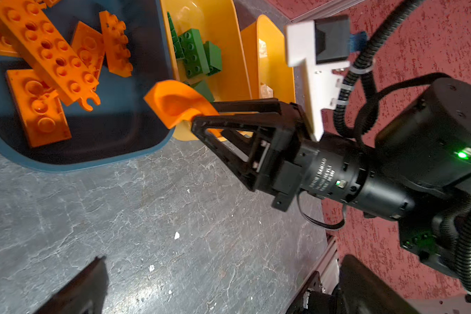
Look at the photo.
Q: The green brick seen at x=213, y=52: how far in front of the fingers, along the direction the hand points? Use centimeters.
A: 34.4
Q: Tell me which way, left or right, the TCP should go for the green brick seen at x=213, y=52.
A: left
